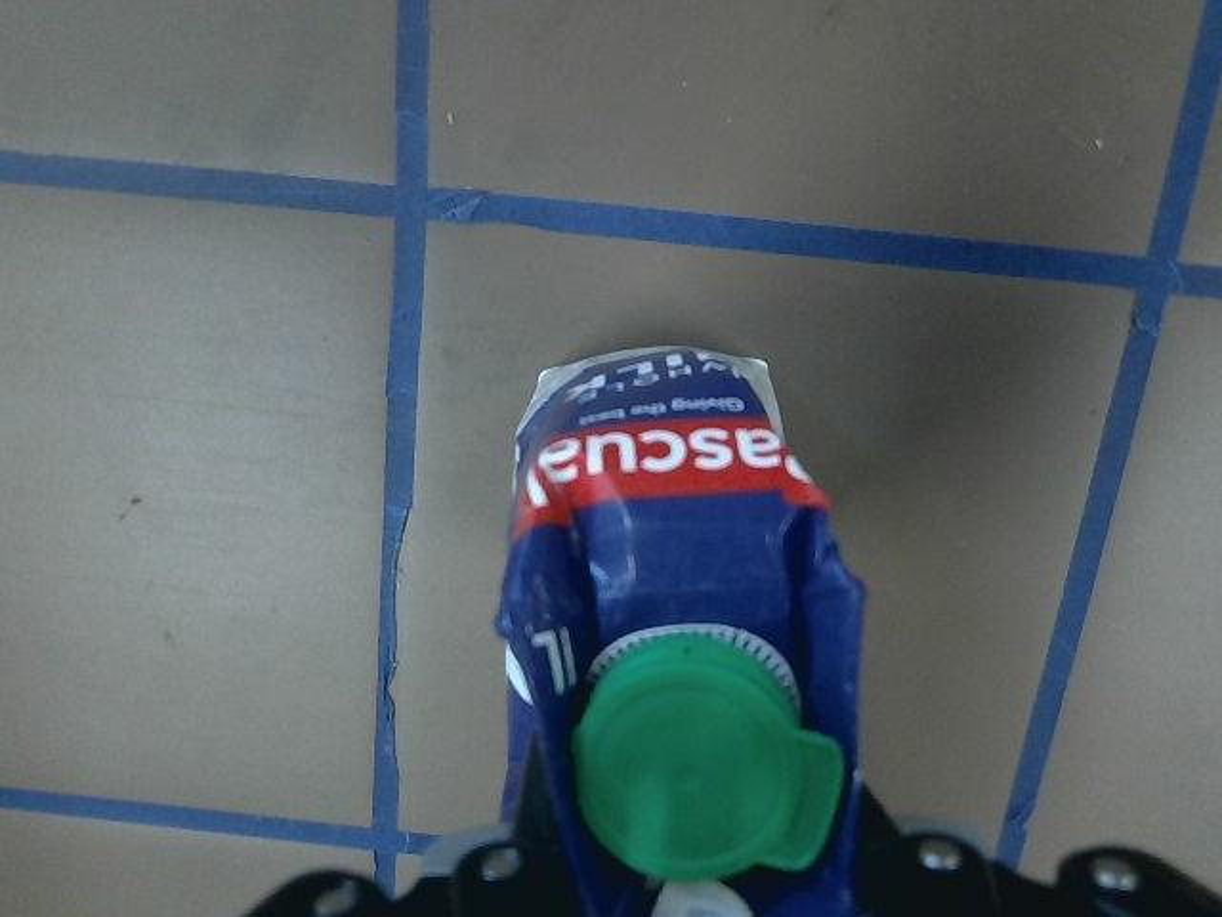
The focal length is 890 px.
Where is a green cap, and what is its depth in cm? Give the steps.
Position in the image: (701, 782)
Endpoints: (576, 769), (835, 743)
Apparent size = √((835 - 576)² + (769 - 743)²) = 260 px
Physical size ≈ 3.4 cm
Depth = focal length · physical size / apparent size = 890 · 3.4 / 260 = 11.6 cm
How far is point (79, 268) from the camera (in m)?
0.289
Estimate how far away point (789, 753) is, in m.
0.115
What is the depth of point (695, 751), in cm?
11.5
